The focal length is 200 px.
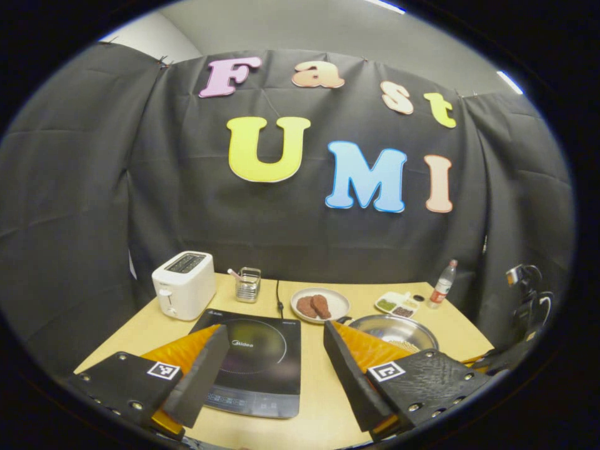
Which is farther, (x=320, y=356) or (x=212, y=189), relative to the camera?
(x=212, y=189)

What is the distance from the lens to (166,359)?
0.231 ft

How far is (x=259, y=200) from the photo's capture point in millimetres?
838

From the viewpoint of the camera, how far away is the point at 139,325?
1.306 ft

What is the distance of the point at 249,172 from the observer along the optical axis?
80.9cm

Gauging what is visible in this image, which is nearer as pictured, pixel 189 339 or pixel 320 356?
pixel 189 339

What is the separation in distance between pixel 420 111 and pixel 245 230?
47.50 inches

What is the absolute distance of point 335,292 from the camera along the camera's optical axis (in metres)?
0.766

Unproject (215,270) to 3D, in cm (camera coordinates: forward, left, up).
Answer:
(89.1, 41.1, -25.7)

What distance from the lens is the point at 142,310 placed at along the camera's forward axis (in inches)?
18.77

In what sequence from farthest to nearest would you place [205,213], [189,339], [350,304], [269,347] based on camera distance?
[205,213] > [350,304] > [269,347] > [189,339]

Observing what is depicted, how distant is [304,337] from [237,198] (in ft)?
2.197

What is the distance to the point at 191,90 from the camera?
0.687m

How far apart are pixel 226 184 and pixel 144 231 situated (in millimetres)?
521

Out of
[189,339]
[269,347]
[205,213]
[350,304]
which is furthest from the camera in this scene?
[205,213]

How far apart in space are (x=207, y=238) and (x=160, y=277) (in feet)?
1.351

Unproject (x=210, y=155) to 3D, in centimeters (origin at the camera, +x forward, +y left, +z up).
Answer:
(77.7, 38.8, 35.8)

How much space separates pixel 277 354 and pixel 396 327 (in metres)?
0.386

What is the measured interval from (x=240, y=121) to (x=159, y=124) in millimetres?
445

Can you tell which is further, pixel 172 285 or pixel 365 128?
pixel 365 128

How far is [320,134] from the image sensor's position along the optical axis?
0.797m

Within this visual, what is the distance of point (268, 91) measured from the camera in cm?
73.4

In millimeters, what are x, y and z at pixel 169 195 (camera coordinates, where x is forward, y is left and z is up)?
(793, 616, 163)
